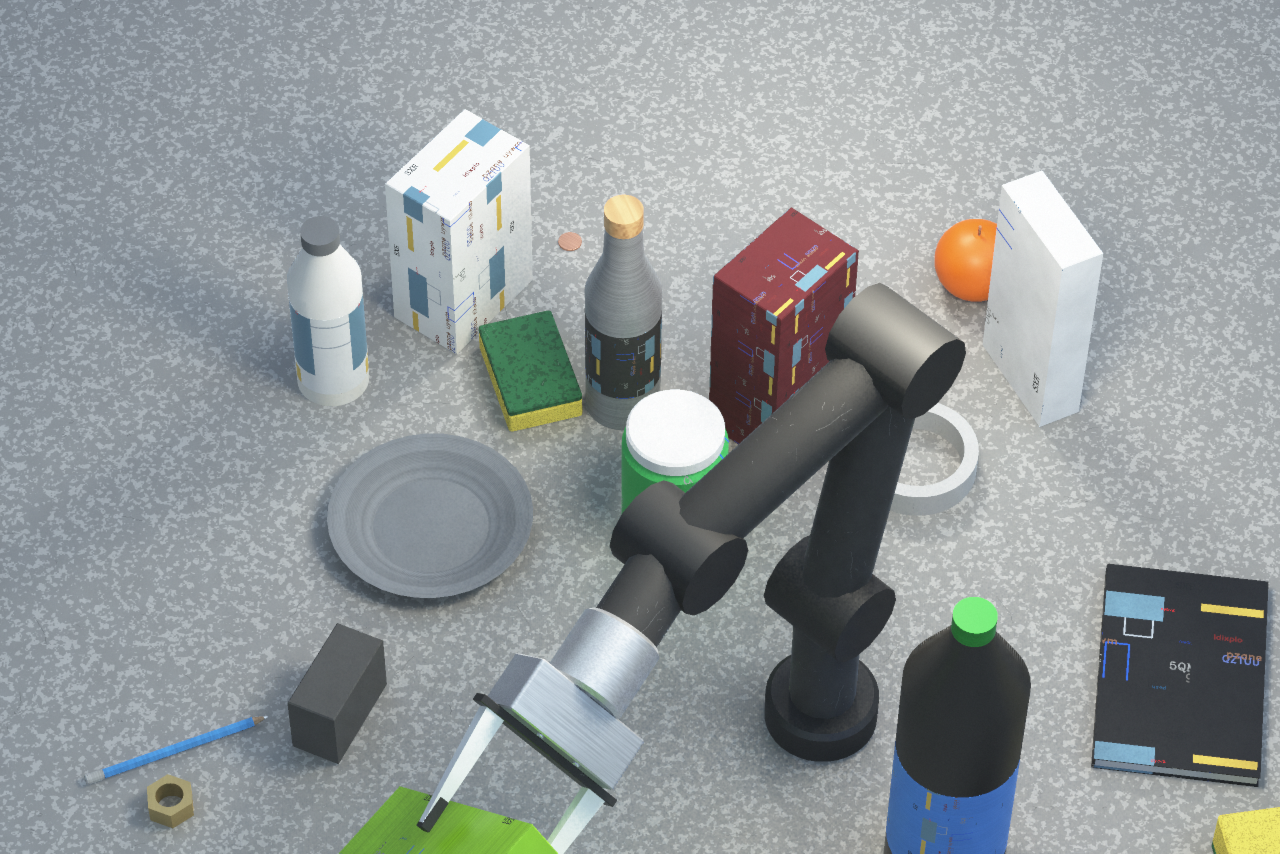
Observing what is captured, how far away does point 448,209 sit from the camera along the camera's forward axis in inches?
115.58

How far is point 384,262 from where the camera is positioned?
10.229 ft

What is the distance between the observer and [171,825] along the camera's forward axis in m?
2.77

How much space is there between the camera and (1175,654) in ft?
9.39

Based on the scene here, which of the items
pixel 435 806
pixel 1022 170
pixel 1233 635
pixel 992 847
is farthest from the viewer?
pixel 1022 170

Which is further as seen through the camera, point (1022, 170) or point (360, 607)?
point (1022, 170)

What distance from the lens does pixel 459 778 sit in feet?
8.25

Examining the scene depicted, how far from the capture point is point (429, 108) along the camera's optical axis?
322.6 cm

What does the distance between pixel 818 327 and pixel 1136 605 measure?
0.32m

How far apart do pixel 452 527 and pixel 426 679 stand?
0.465 ft

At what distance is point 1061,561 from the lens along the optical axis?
9.620 ft

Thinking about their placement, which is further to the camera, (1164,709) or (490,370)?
(490,370)

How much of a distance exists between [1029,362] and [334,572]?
572 mm

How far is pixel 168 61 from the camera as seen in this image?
3.26m

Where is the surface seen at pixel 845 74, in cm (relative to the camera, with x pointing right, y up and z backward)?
(17.7, 30.4, -325.3)

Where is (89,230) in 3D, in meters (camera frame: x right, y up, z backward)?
(-0.457, 0.163, -3.138)

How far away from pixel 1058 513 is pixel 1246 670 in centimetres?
20.5

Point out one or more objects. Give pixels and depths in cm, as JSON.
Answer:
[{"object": "plate", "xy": [430, 515], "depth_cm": 295.1}, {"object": "box", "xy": [460, 230], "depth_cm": 295.2}]
